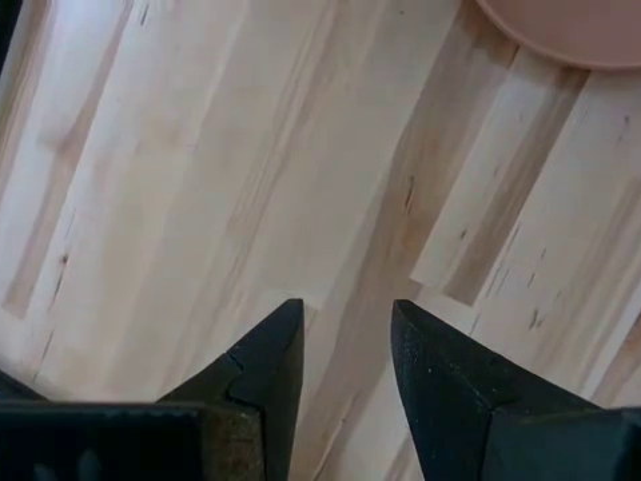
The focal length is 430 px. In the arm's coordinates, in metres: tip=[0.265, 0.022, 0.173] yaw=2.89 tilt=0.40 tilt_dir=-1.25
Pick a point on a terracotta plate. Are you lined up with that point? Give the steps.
Terracotta plate: pixel (597, 34)
Spot straight below the gripper: (393, 269)
Error right in the image ≈ 0.121 m
Error up in the image ≈ 0.143 m
Image right, in the arm's axes = (cos(yaw), sin(yaw)) = (cos(2.89), sin(2.89)) = (-0.969, 0.249)
Image up, in the arm's axes = (-sin(yaw), cos(yaw)) = (-0.249, -0.969)
Move = error right × image right + error up × image up = 0.121 × (-0.969, 0.249) + 0.143 × (-0.249, -0.969) = (-0.153, -0.108) m
Target = tip + move = (0.265, 0.022) + (-0.153, -0.108) = (0.112, -0.086) m
Distance to move = √((-0.153)² + (-0.108)²) = 0.187 m
Lined up (within 0.02 m)? 0.187 ≥ 0.02, so no
